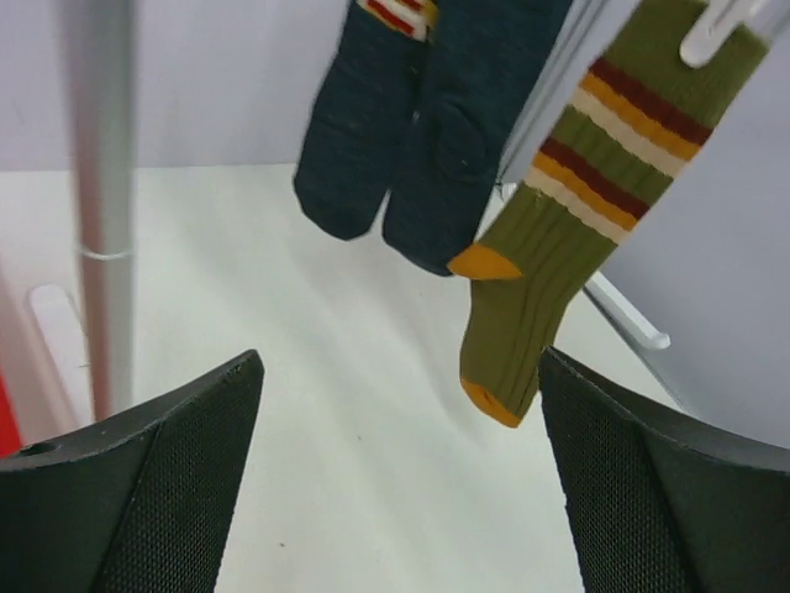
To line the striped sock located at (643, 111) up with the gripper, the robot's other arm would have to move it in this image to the left.
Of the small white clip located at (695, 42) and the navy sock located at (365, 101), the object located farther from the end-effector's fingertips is the navy sock.
